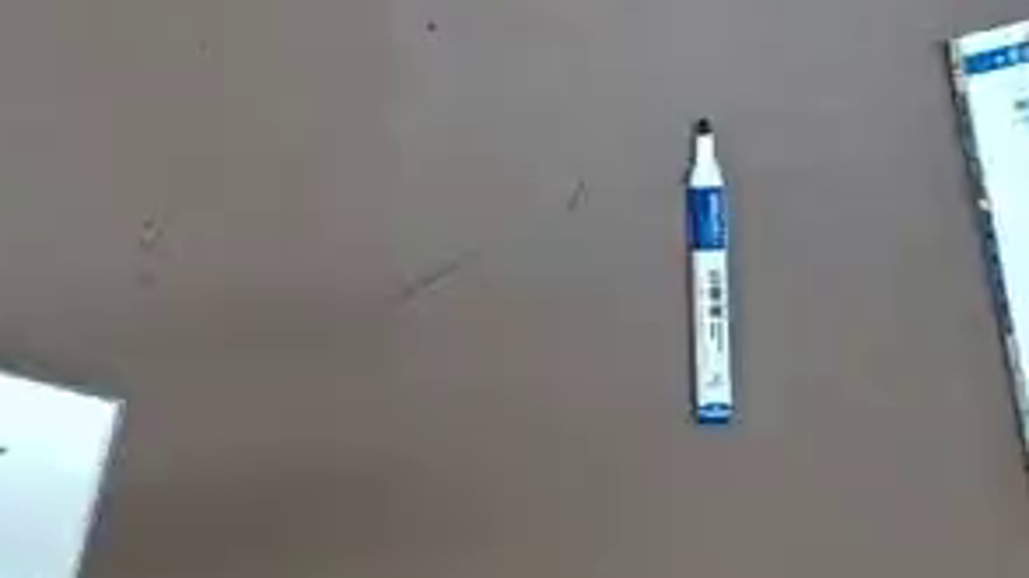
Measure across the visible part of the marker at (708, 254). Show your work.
Physical span ≈ 13.6 cm
Opposite edges: (703, 120), (715, 421)
Span in pixels = √((715 - 703)² + (421 - 120)²) = 301 px
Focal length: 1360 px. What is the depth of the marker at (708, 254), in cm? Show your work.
Distance from the camera = focal length · physical span / span in pixels = 1360 · 13.6 / 301 = 61.4 cm
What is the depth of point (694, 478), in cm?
62.2
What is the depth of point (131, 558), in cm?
62.3
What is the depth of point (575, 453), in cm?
62.1
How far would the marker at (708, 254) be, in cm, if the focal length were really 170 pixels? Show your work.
Distance from the camera = focal length · physical span / span in pixels = 170 · 13.6 / 301 = 7.7 cm
